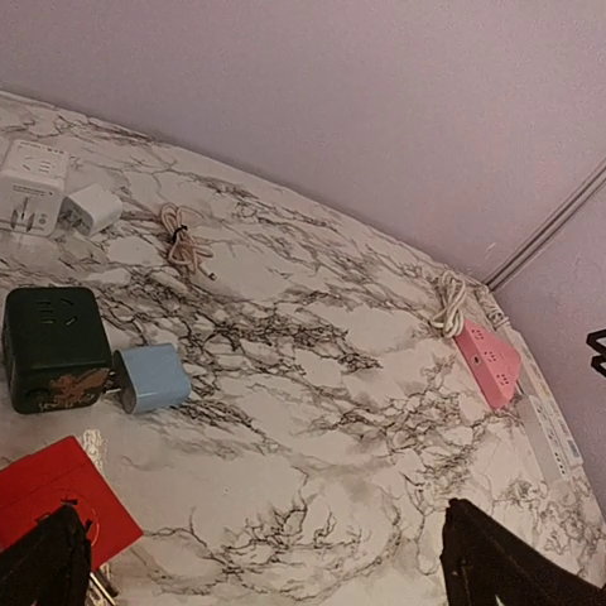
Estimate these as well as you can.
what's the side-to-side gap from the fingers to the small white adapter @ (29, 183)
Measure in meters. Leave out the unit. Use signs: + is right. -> -0.177
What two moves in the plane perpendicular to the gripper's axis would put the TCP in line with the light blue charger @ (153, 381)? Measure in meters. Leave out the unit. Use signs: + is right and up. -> -0.071, -0.066
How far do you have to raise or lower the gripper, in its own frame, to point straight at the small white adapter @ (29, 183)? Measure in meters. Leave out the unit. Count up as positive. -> 0.058
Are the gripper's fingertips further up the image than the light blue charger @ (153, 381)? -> no
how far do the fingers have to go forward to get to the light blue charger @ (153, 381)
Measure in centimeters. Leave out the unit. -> 16.3
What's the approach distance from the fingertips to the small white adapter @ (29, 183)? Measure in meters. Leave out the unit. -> 0.234
